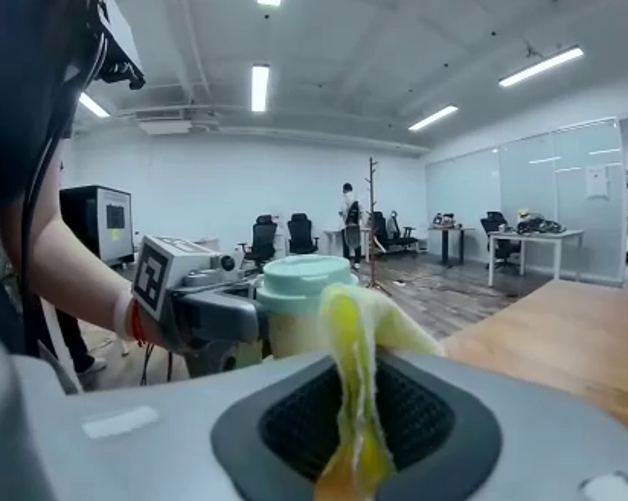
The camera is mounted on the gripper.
Q: Which has more distance from the camera: the spot at pixel (241, 52) or the spot at pixel (426, 105)?
A: the spot at pixel (426, 105)
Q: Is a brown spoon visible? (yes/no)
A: no
